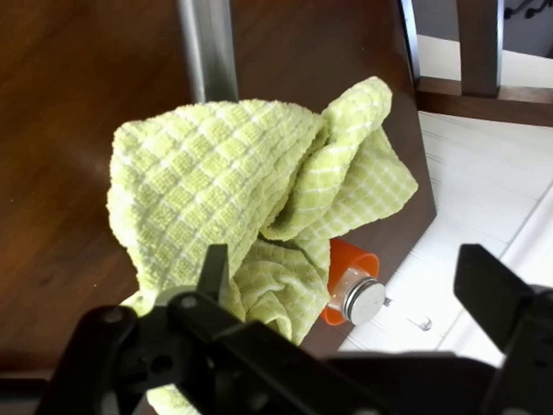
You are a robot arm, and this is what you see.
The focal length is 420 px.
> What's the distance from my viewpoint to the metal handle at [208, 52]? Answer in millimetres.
170 millimetres
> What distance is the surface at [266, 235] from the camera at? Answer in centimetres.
23.9 centimetres
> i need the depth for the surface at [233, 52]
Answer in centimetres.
17.7 centimetres
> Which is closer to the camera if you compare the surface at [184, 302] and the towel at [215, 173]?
the surface at [184, 302]
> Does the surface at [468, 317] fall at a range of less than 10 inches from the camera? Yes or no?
no
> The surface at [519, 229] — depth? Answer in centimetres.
65.9 centimetres
